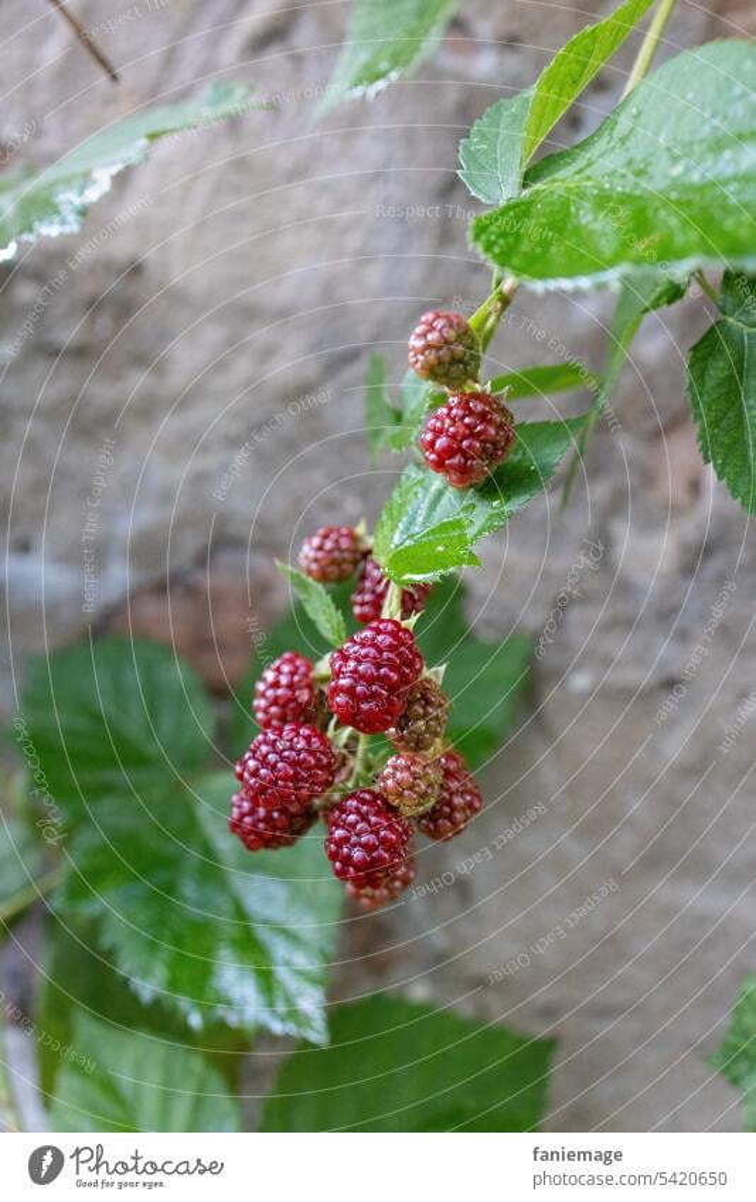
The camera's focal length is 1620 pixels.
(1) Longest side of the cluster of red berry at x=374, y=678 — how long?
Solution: 9.5 cm
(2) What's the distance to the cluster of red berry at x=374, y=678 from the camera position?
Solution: 25.1 cm
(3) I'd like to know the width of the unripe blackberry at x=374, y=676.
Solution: 1.8 cm
